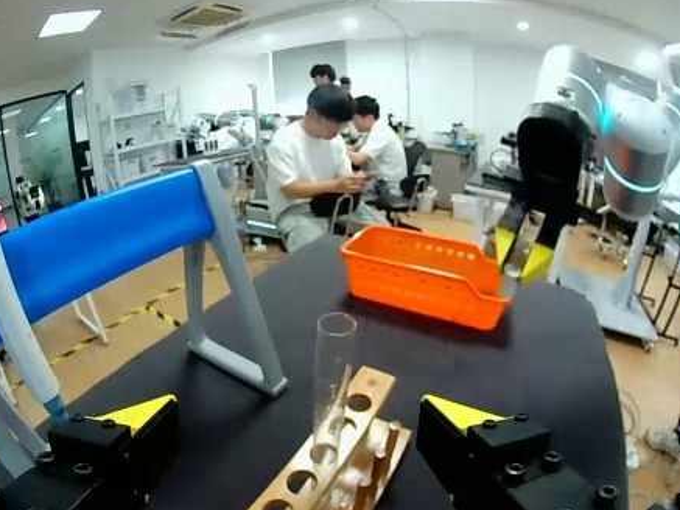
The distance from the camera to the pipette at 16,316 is 12.7 cm.
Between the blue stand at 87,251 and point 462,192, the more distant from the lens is point 462,192.
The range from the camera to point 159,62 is 393.2 cm.
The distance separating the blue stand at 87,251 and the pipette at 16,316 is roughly 8.2 cm.
